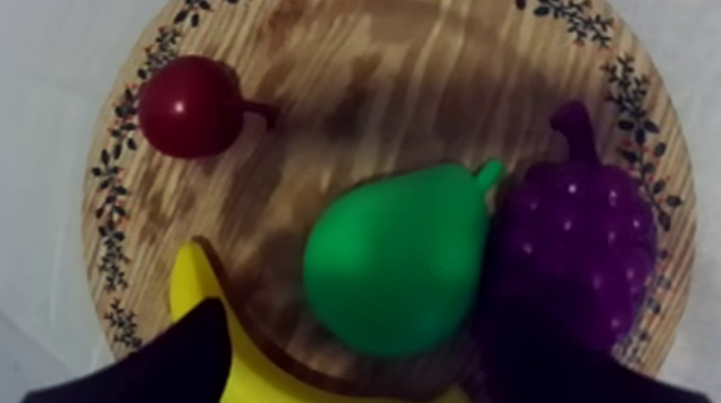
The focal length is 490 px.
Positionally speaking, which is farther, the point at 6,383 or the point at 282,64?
the point at 6,383

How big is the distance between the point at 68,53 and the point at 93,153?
3.15 inches

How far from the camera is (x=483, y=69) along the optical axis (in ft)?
0.676

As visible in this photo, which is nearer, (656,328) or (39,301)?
(656,328)

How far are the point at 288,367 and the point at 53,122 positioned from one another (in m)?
0.209

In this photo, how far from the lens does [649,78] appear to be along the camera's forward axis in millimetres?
181

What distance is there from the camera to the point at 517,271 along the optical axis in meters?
0.159

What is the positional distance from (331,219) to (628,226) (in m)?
0.099

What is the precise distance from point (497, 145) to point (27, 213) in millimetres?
288

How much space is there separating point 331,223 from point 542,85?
11.1 cm

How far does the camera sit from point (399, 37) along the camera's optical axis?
21.5 cm

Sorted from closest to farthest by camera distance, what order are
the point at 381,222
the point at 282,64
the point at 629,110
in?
1. the point at 381,222
2. the point at 629,110
3. the point at 282,64

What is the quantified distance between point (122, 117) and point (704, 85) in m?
0.295

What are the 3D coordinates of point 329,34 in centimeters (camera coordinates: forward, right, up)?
(22.2, -1.5, 7.9)

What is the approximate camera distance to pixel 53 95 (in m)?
0.263

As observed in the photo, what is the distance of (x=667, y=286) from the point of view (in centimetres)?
17.6

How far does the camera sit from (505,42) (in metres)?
0.202

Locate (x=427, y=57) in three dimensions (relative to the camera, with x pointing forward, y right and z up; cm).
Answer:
(21.3, 3.0, 6.5)

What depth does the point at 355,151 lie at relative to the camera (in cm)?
21.8

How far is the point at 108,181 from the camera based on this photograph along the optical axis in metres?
0.239

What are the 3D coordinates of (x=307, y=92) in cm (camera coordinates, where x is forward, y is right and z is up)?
(22.3, -2.5, 5.0)

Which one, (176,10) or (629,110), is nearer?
(629,110)

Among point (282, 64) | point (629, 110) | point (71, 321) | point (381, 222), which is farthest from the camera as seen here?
point (71, 321)
